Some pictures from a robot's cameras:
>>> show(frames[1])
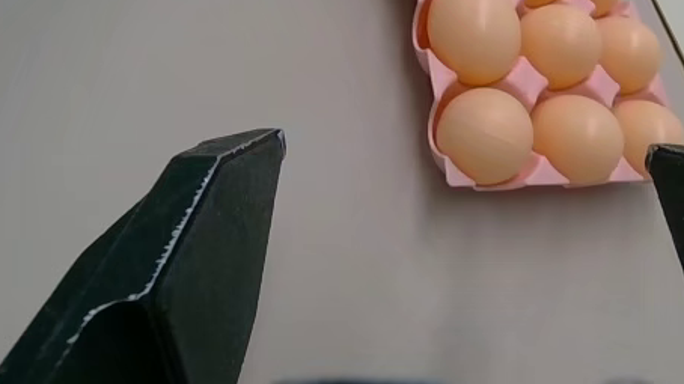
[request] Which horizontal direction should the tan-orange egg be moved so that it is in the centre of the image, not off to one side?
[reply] Left.
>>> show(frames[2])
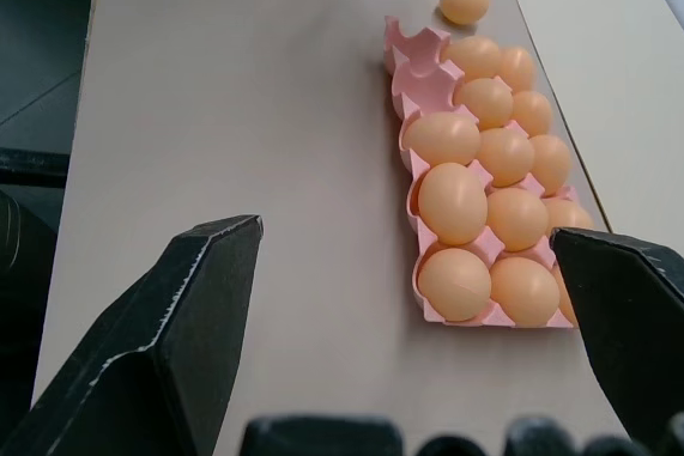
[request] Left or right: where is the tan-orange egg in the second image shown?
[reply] Right.
